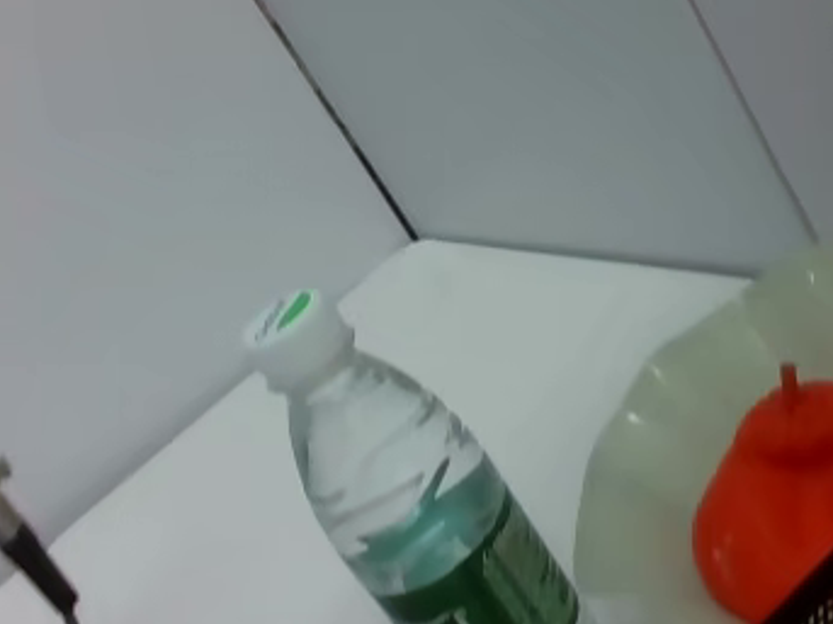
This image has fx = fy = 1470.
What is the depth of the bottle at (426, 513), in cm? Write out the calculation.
Physical span ≈ 6.0 cm
Opposite edges: (347, 568), (495, 466)
Span in pixels = sqrt((495 - 347)^2 + (568 - 466)^2) = 180 px
Depth = focal length * physical span / span in pixels = 1470 * 6.0 / 180 = 49.0 cm
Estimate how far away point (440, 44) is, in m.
0.80
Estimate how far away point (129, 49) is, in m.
0.90
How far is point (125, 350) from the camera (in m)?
0.92
